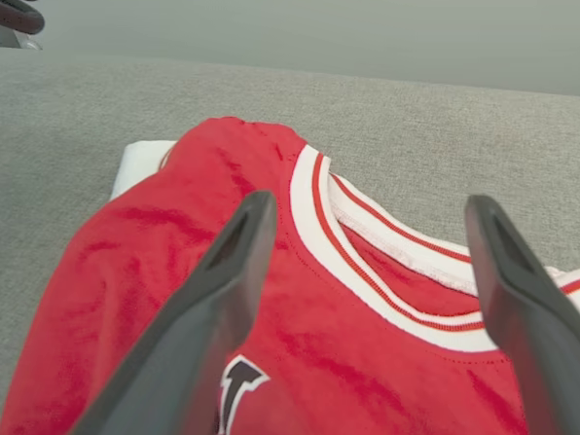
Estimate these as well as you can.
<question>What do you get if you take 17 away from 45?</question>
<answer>It's 28.</answer>
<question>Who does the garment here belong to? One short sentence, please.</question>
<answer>The photo can't tell me who owns it.</answer>
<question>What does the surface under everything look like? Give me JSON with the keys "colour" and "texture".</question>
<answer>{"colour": "grey", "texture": "finely speckled, like woven fabric or carpet"}</answer>
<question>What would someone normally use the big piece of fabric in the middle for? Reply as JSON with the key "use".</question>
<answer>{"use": "wearing as clothing on the upper body"}</answer>
<question>Depth reading at the collar @ (363, 271), in mm?</question>
<answer>Estimated at 206 millimetres.</answer>
